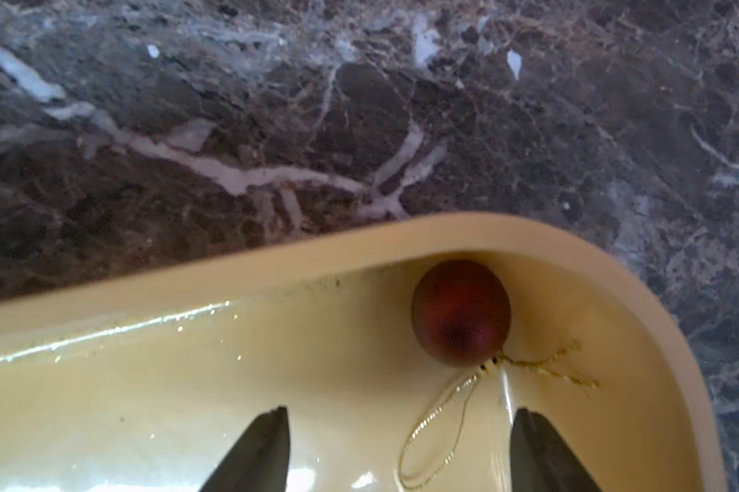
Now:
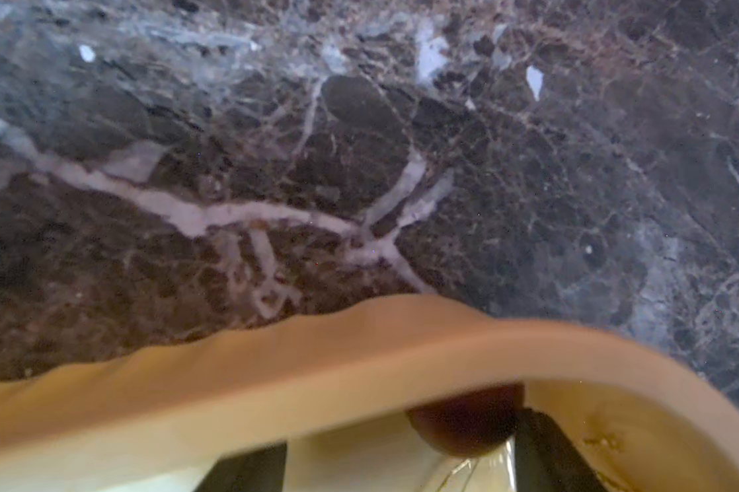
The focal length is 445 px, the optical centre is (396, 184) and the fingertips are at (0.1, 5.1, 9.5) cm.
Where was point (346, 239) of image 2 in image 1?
[359, 196]
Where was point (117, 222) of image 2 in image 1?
[177, 183]
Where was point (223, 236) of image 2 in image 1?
[259, 194]
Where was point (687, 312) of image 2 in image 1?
[658, 261]
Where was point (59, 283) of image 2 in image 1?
[134, 231]
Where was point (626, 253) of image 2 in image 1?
[600, 208]
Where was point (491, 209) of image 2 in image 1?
[480, 171]
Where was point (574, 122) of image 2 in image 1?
[550, 97]
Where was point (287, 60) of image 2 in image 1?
[307, 52]
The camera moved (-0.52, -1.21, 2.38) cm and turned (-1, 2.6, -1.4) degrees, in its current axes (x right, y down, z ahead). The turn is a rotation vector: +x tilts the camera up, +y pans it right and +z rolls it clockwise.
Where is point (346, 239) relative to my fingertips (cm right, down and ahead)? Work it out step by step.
Match in image 1: (359, 196)
Lens distortion: small
Without the rotation = (359, 196) rotated by (1, -2.6, 1.4) degrees = (338, 187)
Shift in y = 187 - 239 = -52 px
Pixels from centre = 187 - 184 = 3 px
Depth = (focal length × move down - pixels from centre × move ahead) / shift = (445 × (-1.21) - 3 × 2.38) / (-52) = (-538.45 - 7.14) / (-52) = -545.59 / (-52) = 10.5 cm
Right of the camera = (x - centre x) × depth / focal length = (346 - 396) × 10.5 / 445 = -1.2 cm
Down from the camera = (y - centre y) × depth / focal length = (239 - 184) × 10.5 / 445 = 1.3 cm
Offset = (right, down, depth) - fingertips = (-1.2, 1.3, 10.5) - (0.1, 5.1, 9.5) = (-1.3, -3.8, 1.0) cm
If I closed now, would that point be between the fingertips? no
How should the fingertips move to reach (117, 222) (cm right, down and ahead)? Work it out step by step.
Match in image 1: (177, 183)
Lens distortion: small
Without the rotation = (177, 183) rotated by (1, -2.6, 1.4) degrees = (151, 169)
Shift in y = 169 - 222 = -53 px
Pixels from centre = 169 - 184 = -15 px
Depth = (focal length × move down - pixels from centre × move ahead) / shift = (445 × (-1.21) - (-15) × 2.38) / (-53) = (-538.45 - (-35.7)) / (-53) = -502.75 / (-53) = 9.5 cm
Right of the camera = (x - centre x) × depth / focal length = (117 - 396) × 9.5 / 445 = -6.0 cm
Down from the camera = (y - centre y) × depth / focal length = (222 - 184) × 9.5 / 445 = 0.8 cm
Offset = (right, down, depth) - fingertips = (-6.0, 0.8, 9.5) - (0.1, 5.1, 9.5) = (-6.1, -4.3, 0.0) cm
If I closed now, would that point be between the fingertips? no
